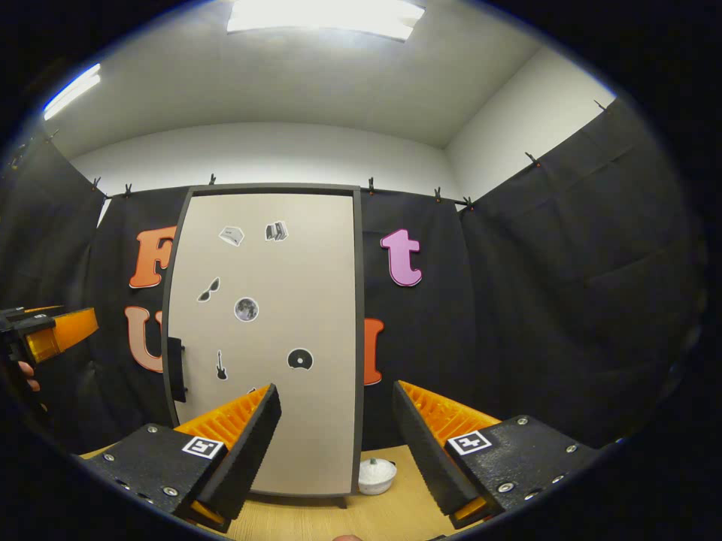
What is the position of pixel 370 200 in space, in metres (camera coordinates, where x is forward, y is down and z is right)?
(1.212, -0.411, 0.055)

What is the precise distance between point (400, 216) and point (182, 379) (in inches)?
45.88

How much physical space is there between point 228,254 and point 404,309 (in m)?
0.823

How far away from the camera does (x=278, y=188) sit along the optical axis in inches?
18.32

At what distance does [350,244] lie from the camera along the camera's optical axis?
467mm

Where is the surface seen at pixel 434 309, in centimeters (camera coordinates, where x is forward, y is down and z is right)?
(107.4, 20.5, 34.5)

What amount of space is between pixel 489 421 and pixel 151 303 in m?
1.035

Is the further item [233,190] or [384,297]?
[384,297]

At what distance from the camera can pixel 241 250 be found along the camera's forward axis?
1.361ft

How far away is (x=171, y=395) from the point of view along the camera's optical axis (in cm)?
29.3

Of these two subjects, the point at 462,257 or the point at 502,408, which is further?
the point at 462,257

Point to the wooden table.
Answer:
(307, 518)

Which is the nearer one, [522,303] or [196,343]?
[196,343]

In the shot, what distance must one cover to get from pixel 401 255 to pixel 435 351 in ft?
1.754

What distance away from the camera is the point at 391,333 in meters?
1.014

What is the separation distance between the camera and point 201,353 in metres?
0.343

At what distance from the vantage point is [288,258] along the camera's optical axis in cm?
43.1

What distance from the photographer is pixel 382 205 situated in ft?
3.966
